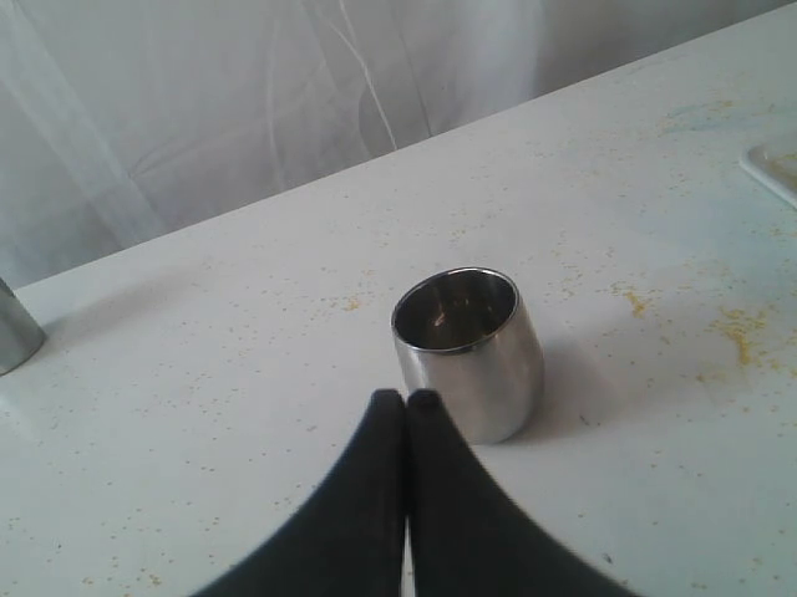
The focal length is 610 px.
<question>Determine whether the small steel cup at 470,352 is narrower than 3.7 inches. (yes/no)</question>
<answer>Yes</answer>
